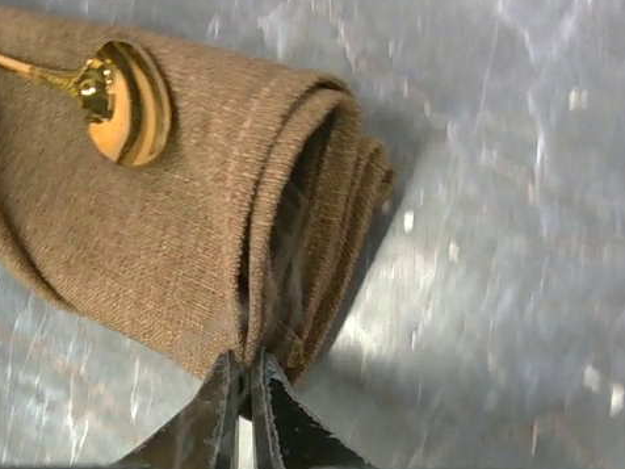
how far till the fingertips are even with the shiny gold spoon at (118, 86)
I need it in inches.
2.1 in.

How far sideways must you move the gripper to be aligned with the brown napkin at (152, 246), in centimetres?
Left by 2.7 cm.

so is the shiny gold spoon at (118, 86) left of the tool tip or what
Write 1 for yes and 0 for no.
1

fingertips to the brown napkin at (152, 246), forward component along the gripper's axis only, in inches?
1.3 in.

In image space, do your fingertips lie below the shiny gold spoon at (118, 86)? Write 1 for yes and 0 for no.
1.

